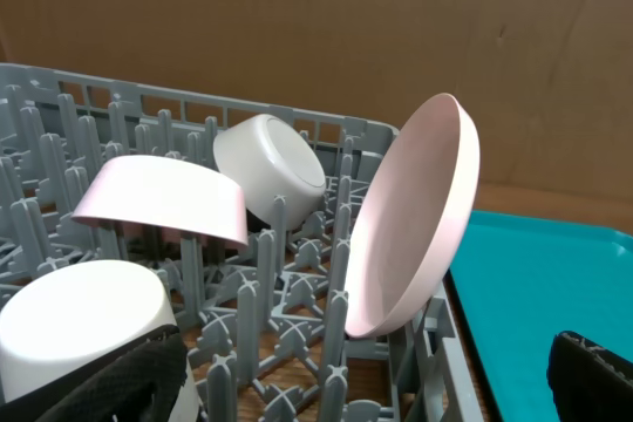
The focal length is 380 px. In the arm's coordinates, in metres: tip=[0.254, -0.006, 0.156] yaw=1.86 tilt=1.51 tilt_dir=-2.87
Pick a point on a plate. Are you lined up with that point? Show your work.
Plate: at (415, 211)
Going straight down, the gripper lands: below the picture
Gap right in the picture ≈ 0.048 m
Gap up in the picture ≈ 0.188 m
Picture right, in the arm's axes = (cos(yaw), sin(yaw)) = (cos(1.86), sin(1.86)) = (-0.285, 0.958)
Picture up, in the arm's axes = (-sin(yaw), cos(yaw)) = (-0.958, -0.285)
Move = gap right * picture right + gap up * picture up = 0.048 * (-0.285, 0.958) + 0.188 * (-0.958, -0.285) = (-0.194, -0.008) m
Target = tip + move = (0.254, -0.006) + (-0.194, -0.008) = (0.060, -0.014) m
Length of the move = sqrt((-0.194)^2 + (-0.008)^2) = 0.194 m
Lined up (within 0.02 m)? 0.194 >= 0.02, so no
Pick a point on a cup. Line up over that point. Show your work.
Cup: at (75, 317)
Going straight down, the gripper lands: below the picture
Gap right in the picture ≈ -0.108 m
Gap up in the picture ≈ 0.044 m
Picture right, in the arm's axes = (cos(yaw), sin(yaw)) = (cos(1.86), sin(1.86)) = (-0.285, 0.958)
Picture up, in the arm's axes = (-sin(yaw), cos(yaw)) = (-0.958, -0.285)
Move = gap right * picture right + gap up * picture up = -0.108 * (-0.285, 0.958) + 0.044 * (-0.958, -0.285) = (-0.011, -0.116) m
Target = tip + move = (0.254, -0.006) + (-0.011, -0.116) = (0.243, -0.122) m
Length of the move = sqrt((-0.011)^2 + (-0.116)^2) = 0.117 m
Lined up before the move (within 0.02 m)? 0.117 >= 0.02, so no
